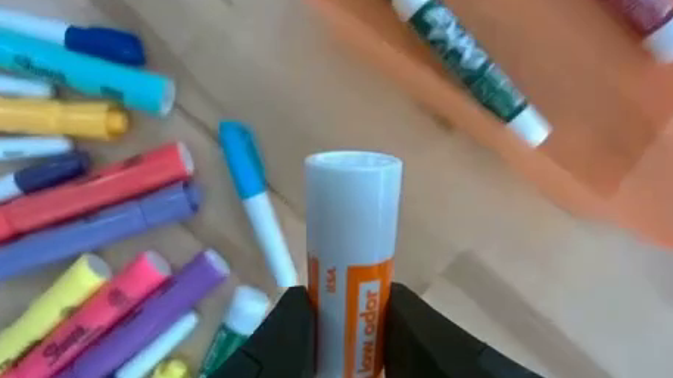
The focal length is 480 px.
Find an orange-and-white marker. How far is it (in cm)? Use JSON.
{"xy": [352, 177], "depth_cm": 8.5}
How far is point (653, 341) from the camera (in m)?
0.24
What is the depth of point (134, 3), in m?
0.23
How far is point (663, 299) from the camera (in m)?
0.24
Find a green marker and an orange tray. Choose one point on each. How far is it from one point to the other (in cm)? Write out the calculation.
Green marker: at (421, 11), depth ≈ 20.9 cm
Orange tray: at (657, 161), depth ≈ 22.5 cm
Gap across the image ≈ 13.2 cm
Depth gap = 22.5 - 20.9 = 1.6 cm
Total distance = sqrt(gap across the image^2 + depth gap^2) = sqrt(13.2^2 + 1.6^2) = 13.3 cm
